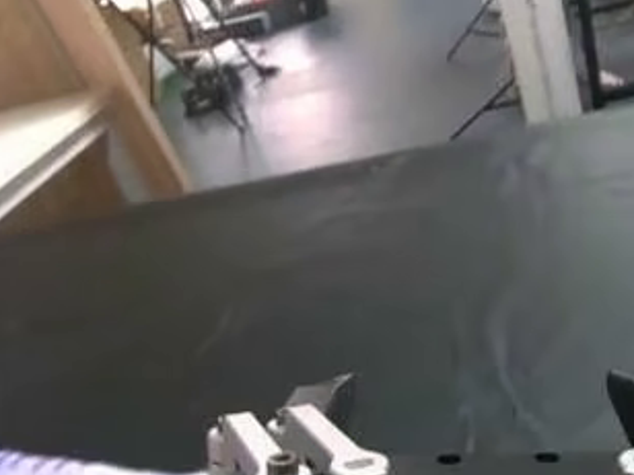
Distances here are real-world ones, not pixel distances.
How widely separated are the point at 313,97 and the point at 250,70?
3.011 feet

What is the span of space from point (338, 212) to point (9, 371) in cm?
29.3

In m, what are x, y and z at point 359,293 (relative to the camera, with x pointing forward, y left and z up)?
(0.510, -0.033, -0.041)

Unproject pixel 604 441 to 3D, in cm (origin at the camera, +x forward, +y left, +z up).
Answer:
(32.4, -14.4, -10.4)

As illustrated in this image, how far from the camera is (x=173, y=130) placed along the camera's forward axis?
391.2 centimetres

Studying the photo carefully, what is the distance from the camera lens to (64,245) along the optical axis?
0.77m

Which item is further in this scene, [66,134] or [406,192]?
[66,134]

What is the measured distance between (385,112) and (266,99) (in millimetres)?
953

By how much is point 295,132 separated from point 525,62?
208.4 cm

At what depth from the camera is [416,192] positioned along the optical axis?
60.6cm

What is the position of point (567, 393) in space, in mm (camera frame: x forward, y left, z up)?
(358, -138, -87)

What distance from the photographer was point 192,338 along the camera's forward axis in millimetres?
540

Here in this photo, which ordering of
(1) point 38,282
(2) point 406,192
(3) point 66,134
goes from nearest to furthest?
1. (2) point 406,192
2. (1) point 38,282
3. (3) point 66,134

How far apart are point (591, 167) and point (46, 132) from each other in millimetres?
1001

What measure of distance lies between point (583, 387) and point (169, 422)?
0.872ft

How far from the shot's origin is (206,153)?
11.380ft

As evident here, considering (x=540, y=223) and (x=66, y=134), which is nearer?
(x=540, y=223)

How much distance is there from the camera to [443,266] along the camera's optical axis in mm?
498

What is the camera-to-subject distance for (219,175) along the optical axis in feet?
10.36

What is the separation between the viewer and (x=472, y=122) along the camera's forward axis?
2.63 meters

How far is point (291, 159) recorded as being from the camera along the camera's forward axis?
3046mm

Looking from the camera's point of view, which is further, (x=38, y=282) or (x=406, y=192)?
(x=38, y=282)

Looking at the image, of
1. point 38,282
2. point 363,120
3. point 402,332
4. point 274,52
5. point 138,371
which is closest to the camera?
point 402,332
